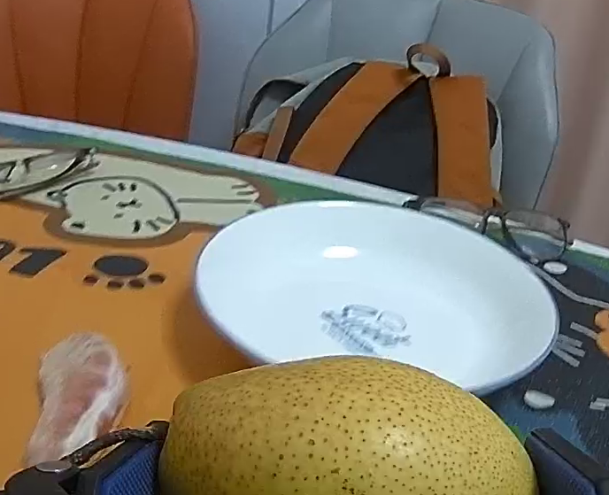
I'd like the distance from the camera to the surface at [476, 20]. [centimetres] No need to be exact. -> 91 centimetres
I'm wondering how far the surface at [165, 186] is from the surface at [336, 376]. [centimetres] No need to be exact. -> 46 centimetres
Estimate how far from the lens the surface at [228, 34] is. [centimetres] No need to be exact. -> 119 centimetres
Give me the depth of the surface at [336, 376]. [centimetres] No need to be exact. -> 11 centimetres
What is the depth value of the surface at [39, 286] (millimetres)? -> 395 millimetres
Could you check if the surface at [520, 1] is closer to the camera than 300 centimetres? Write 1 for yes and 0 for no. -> 1
